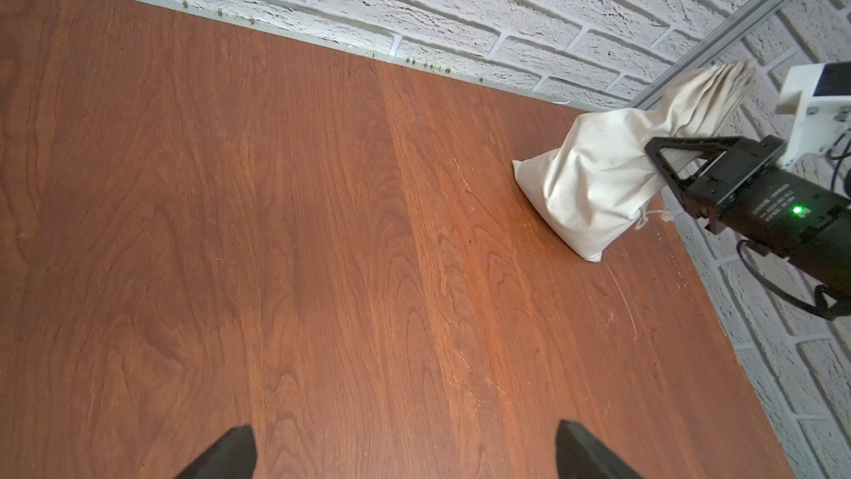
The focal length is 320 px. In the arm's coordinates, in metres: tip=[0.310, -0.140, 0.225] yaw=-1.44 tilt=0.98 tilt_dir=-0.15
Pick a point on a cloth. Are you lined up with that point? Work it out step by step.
Cloth: pixel (588, 184)
Where the gripper would land if lowered straight down: (313, 426)
Offset right in the image: about 0.288 m
Offset up in the image: about 0.249 m
Image right, in the arm's axes = (cos(yaw), sin(yaw)) = (cos(-1.44), sin(-1.44)) = (0.130, -0.991)
Image up, in the arm's axes = (-sin(yaw), cos(yaw)) = (0.991, 0.130)
Move = offset right * image right + offset up * image up = 0.288 * (0.130, -0.991) + 0.249 * (0.991, 0.130) = (0.284, -0.253) m
New position = tip + move = (0.310, -0.140) + (0.284, -0.253) = (0.594, -0.393) m
Distance to move = sqrt(0.284^2 + (-0.253)^2) = 0.380 m
Lined up (within 0.02 m)? 0.380 >= 0.02, so no
